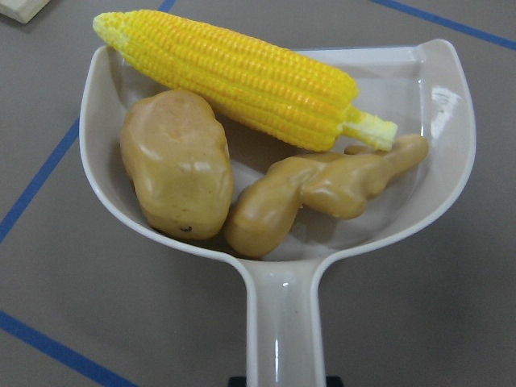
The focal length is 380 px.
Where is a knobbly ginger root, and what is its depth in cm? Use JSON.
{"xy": [334, 183], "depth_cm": 20.9}
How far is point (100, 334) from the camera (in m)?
0.232
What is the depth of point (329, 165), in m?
0.217
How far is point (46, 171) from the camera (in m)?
0.276
